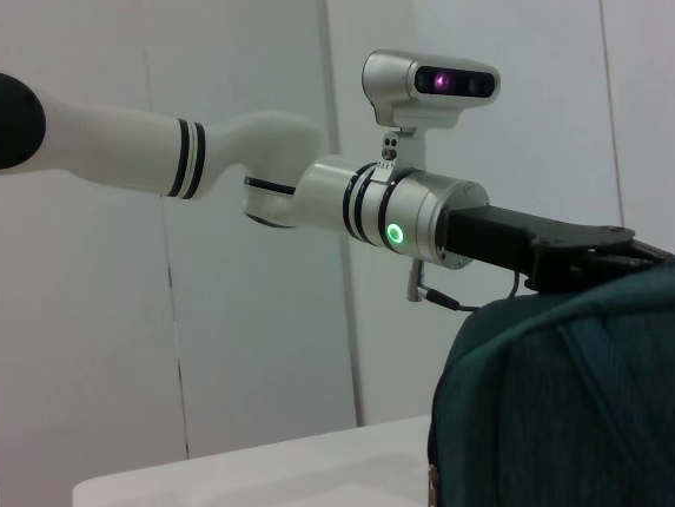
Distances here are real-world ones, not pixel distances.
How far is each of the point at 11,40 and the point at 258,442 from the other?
95.1 cm

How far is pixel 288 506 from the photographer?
2.000 feet

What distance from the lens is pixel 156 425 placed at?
4.923 ft

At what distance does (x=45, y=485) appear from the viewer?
57.34 inches

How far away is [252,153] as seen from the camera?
0.554m

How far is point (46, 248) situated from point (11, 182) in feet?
0.468

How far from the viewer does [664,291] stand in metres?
0.301

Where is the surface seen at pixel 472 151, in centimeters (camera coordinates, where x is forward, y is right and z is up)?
(104.3, 19.9, 15.0)

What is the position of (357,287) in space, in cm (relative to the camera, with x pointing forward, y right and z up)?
(155.1, 4.4, -7.3)

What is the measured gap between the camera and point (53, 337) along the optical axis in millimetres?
1446

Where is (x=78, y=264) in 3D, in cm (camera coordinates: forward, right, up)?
(145.0, -52.0, -2.3)

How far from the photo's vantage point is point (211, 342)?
1.518 metres

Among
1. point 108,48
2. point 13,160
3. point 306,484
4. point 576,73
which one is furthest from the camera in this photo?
point 108,48

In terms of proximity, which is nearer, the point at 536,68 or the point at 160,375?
the point at 536,68

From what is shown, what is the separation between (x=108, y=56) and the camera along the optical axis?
4.744 ft

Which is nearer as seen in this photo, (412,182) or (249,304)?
(412,182)

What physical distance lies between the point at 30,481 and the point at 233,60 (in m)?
0.948

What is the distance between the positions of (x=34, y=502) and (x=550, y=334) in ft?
4.652

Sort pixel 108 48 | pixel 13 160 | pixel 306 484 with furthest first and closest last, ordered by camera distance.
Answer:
pixel 108 48, pixel 306 484, pixel 13 160

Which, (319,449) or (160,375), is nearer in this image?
(319,449)

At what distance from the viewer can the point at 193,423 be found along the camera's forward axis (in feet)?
4.978

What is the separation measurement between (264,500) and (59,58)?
3.635ft

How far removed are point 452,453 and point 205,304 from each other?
121.5 centimetres
